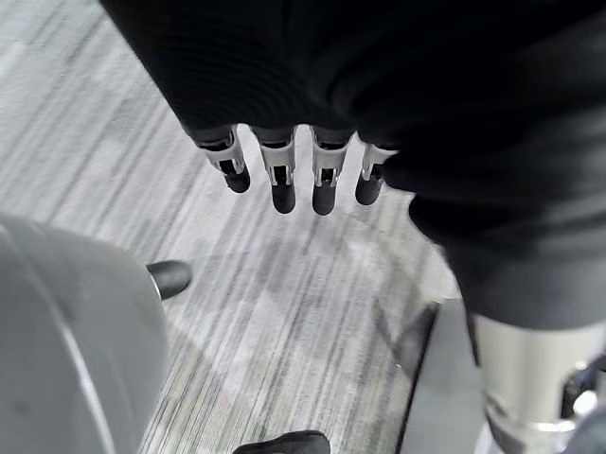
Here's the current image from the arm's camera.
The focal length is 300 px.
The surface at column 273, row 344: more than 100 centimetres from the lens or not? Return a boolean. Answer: False
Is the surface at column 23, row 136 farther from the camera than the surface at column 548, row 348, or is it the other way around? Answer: The surface at column 23, row 136.
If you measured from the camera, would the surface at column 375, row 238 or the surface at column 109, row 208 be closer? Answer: The surface at column 109, row 208.
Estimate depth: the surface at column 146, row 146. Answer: 52.8 centimetres.
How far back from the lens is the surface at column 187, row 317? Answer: 52.4 centimetres.
